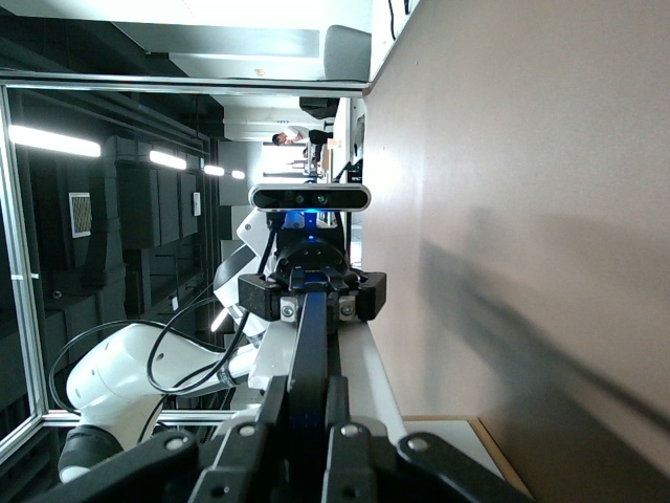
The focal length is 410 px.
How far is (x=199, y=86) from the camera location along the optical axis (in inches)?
49.74

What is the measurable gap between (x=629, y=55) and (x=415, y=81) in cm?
50.1

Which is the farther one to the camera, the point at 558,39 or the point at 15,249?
the point at 15,249

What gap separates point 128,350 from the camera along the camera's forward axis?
582 mm

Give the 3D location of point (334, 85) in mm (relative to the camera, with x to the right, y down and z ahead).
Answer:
(-10, -532, 1281)

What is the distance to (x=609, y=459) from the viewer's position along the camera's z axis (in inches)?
8.82

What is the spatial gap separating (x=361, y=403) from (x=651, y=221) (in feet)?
0.55

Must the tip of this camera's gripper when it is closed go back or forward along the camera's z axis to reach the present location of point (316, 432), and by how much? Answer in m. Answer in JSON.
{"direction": "back", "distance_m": 0.027}

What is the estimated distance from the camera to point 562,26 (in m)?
0.27

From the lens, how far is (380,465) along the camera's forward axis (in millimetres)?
110

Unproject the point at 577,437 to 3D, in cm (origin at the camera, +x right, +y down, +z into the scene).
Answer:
(15.0, 11.5, 25.1)

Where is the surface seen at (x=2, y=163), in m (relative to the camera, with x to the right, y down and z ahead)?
(-1.044, -0.278, 1.251)

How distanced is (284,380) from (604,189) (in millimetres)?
207

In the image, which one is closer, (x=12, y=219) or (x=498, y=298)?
(x=498, y=298)

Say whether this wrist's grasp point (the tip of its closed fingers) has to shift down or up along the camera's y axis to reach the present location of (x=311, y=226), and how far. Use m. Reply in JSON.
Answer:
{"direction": "up", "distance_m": 0.081}

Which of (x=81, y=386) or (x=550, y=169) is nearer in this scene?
(x=550, y=169)

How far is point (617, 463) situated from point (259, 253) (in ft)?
1.11

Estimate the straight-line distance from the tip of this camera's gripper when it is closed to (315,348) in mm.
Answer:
21

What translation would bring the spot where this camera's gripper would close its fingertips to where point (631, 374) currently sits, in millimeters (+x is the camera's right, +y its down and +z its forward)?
(163, 3, 44)

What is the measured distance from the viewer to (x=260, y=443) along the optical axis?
0.368 feet

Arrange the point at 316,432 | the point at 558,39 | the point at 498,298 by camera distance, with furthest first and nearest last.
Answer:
the point at 498,298 > the point at 558,39 > the point at 316,432

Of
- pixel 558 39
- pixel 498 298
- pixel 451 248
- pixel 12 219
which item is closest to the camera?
pixel 558 39

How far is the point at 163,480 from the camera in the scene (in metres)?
0.10

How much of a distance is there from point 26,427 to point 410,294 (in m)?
1.44

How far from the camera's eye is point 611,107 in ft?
0.74

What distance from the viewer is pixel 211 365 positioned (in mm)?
569

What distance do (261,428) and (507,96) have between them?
340 mm
